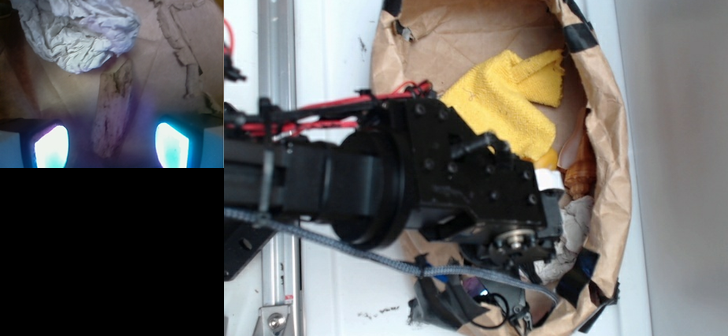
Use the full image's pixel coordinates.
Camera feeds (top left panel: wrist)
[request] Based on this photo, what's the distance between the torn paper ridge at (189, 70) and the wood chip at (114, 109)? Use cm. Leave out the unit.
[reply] 5.2
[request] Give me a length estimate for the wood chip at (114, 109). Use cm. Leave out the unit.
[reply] 6.4
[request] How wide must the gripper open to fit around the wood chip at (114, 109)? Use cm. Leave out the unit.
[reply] 2.1
